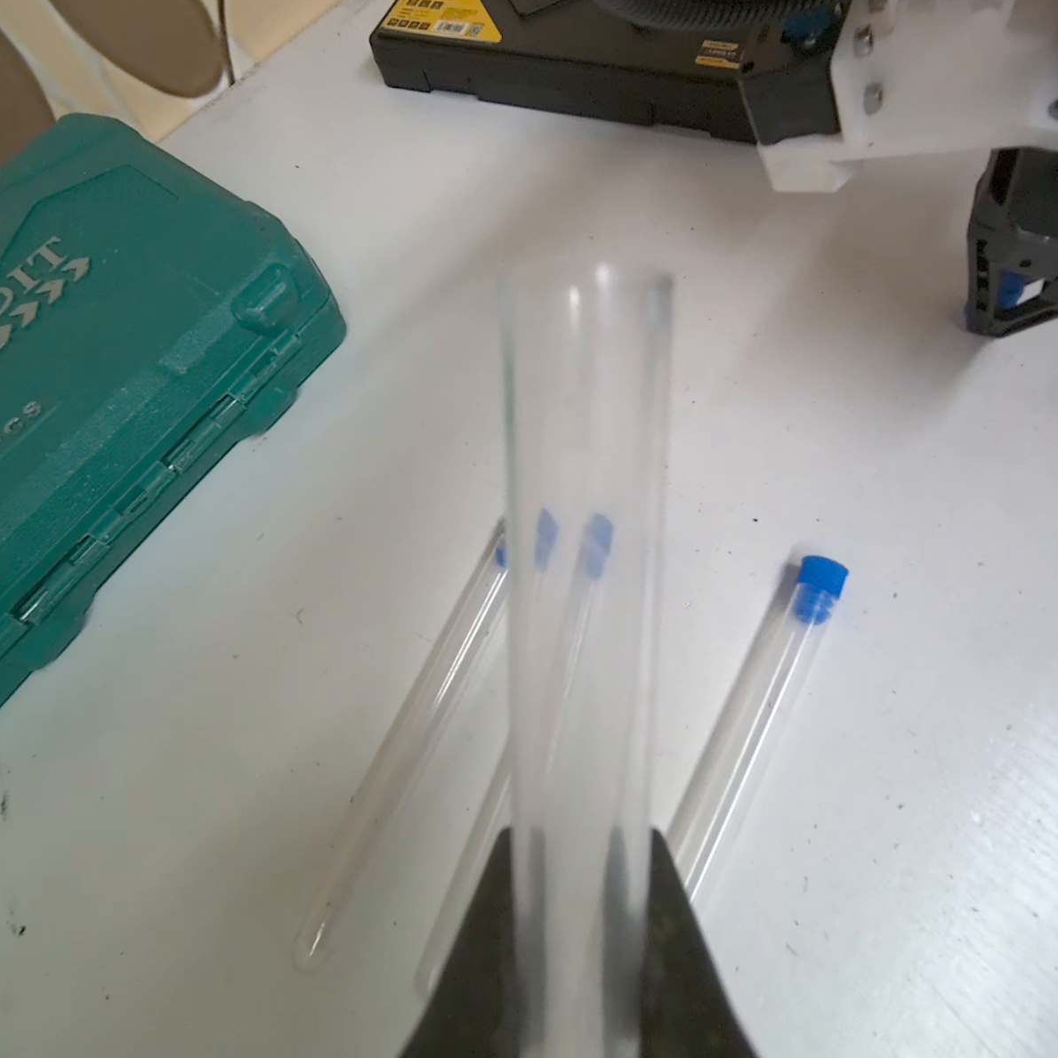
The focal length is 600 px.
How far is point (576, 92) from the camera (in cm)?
32.3
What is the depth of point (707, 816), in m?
0.20
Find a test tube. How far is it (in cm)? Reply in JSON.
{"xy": [437, 689], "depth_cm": 22.2}
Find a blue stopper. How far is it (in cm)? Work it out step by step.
Location: (823, 577)
Opposite edges: (806, 623), (827, 558)
Size in the image = √((827 - 806)² + (623 - 558)²) = 68 px
True size ≈ 2.3 cm
Distance = focal length · true size / size in the image = 600 · 2.3 / 68 = 20.3 cm
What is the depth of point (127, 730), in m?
0.23
